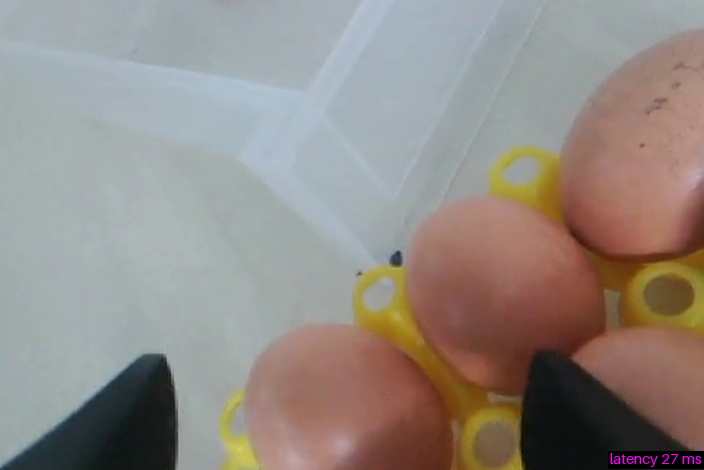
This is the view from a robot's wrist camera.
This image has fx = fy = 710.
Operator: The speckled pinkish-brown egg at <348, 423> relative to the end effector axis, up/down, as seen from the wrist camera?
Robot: down by 0.9 inches
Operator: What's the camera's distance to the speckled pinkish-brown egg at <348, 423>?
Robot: roughly 5.9 inches
